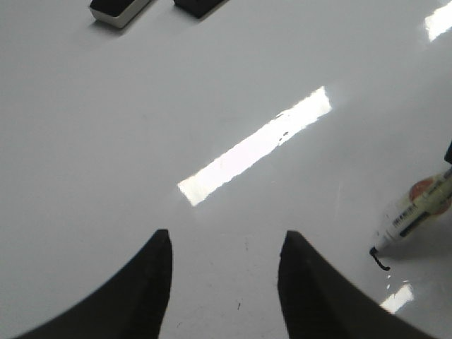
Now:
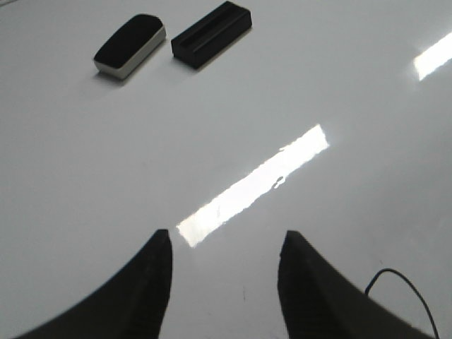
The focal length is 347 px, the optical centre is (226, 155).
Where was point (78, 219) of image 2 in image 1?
[77, 175]
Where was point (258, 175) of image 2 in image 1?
[261, 135]
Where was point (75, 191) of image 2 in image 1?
[74, 145]
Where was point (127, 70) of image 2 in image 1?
[125, 19]
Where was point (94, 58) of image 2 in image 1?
[91, 6]
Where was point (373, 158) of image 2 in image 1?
[381, 120]
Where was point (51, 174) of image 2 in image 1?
[48, 128]
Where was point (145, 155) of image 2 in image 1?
[146, 111]
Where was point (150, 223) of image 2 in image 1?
[151, 180]
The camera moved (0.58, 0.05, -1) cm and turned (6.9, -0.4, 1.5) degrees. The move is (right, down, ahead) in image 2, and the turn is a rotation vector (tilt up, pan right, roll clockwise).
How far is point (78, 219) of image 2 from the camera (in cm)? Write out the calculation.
Match in image 1: (77, 175)
Lens distortion: small
Corrected for the turn = (77, 175) rotated by (-6.9, 0.4, -1.5) degrees = (79, 221)
Shift in y = 221 − 219 = 2 px, too small to triangulate
Estimated depth ≈ 37.5 cm
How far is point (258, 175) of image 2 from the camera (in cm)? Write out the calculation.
Match in image 1: (261, 135)
Lens distortion: small
Corrected for the turn = (261, 135) rotated by (-6.9, 0.4, -1.5) degrees = (263, 176)
Shift in x = 263 − 258 = 5 px, too small to triangulate
Estimated depth ≈ 38.3 cm
